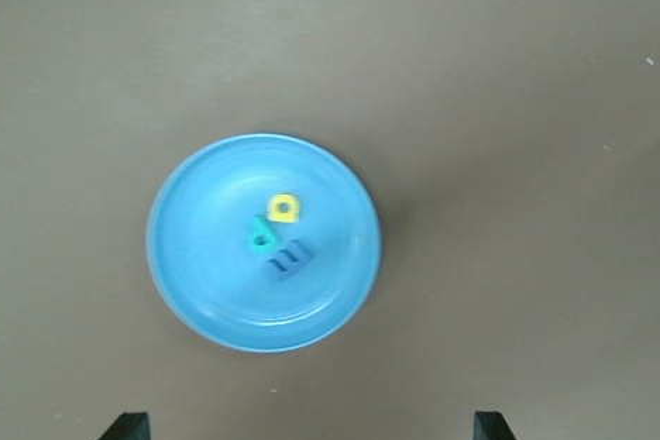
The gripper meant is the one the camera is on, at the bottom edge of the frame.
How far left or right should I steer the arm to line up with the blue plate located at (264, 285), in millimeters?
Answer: Left: 67 mm
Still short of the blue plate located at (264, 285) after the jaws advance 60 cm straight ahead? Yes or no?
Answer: No
